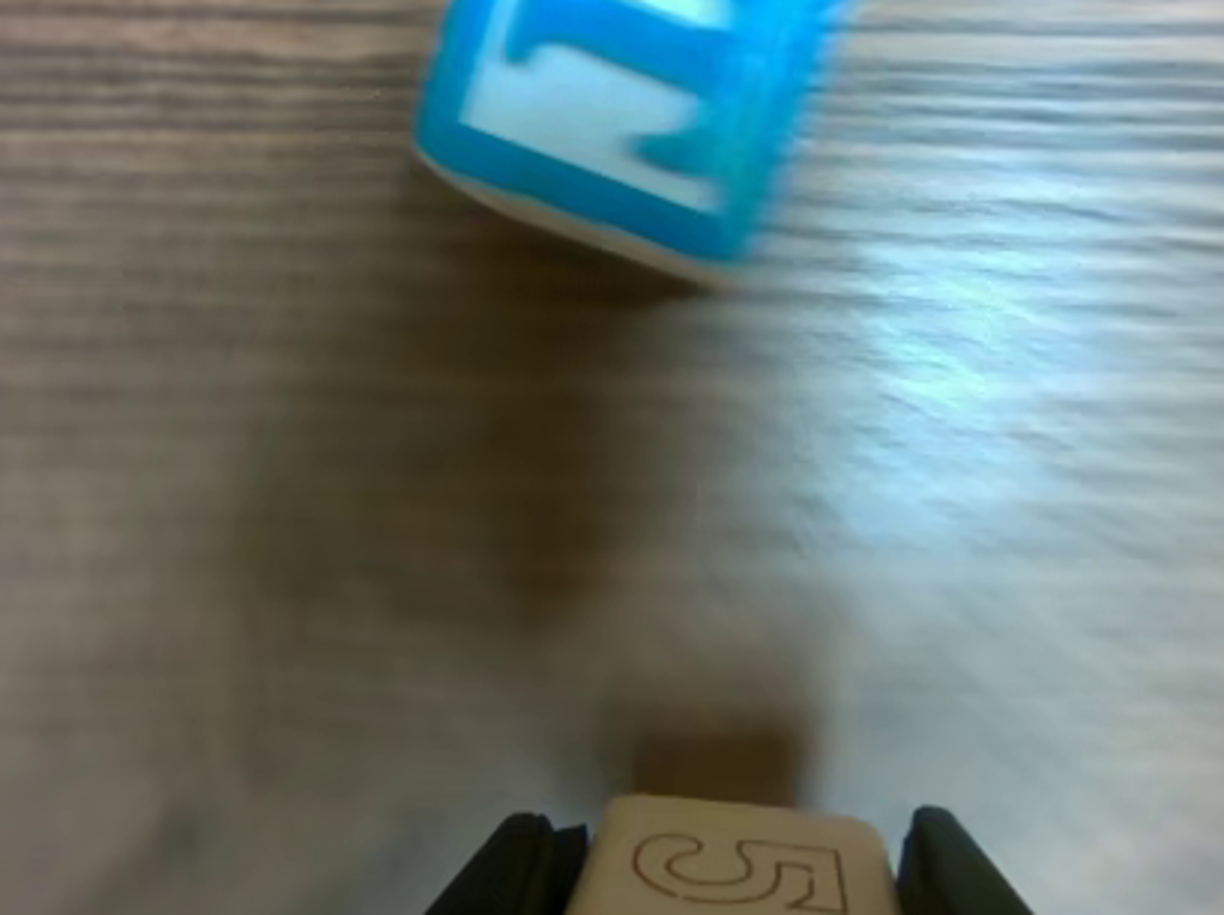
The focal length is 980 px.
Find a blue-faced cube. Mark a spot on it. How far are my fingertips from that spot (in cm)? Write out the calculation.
Where the fingertips would meet: at (690, 870), depth ≈ 9.5 cm
Blue-faced cube: at (614, 94), depth ≈ 8.2 cm
Ahead = object depth - fingertip depth = 8.2 - 9.5 = -1.3 cm
Right of the fingertips ≈ -0.6 cm
Down from the fingertips ≈ -7.0 cm
Total distance = √(ahead² + right² + down²) = √((-1.3)² + (-0.6)² + (-7.0)²) = 7.1 cm
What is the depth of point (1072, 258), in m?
0.12
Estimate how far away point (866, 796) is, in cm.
12.7
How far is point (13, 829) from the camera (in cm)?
12.8
